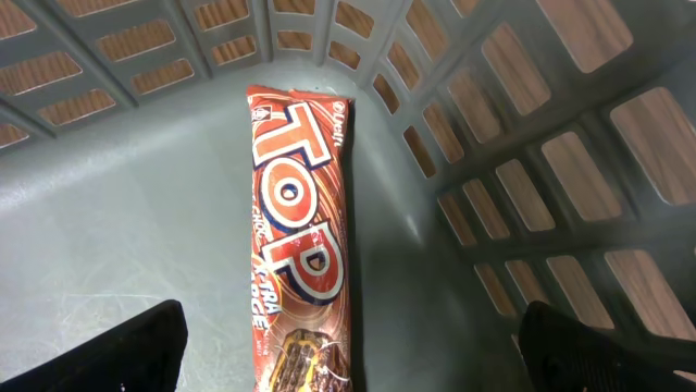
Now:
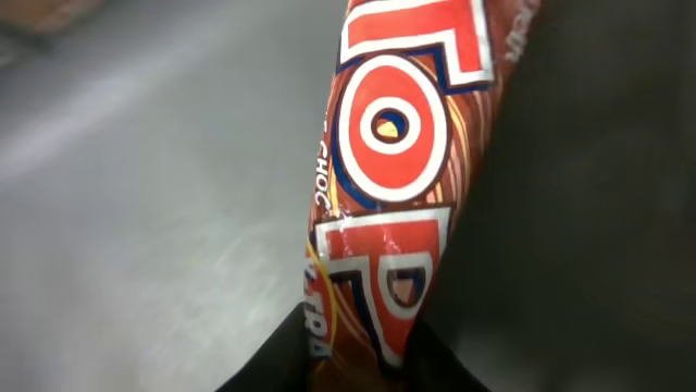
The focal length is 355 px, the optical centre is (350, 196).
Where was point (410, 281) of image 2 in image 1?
moved
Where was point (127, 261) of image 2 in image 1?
out of view
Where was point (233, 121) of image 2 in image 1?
[93, 219]
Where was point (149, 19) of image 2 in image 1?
[43, 151]
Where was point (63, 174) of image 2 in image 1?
out of view
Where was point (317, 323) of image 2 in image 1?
moved
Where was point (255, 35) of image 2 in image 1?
[118, 166]
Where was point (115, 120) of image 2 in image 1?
[0, 212]
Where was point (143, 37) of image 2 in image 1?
[36, 161]
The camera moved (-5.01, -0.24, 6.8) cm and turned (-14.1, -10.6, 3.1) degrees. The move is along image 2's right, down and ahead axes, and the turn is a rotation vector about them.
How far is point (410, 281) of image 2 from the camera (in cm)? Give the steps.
In image 1: it moved, so can't triangulate
Depth ~ 6.8 cm
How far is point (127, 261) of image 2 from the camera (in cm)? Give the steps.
In image 1: out of view, so can't triangulate
Depth ~ 11.5 cm
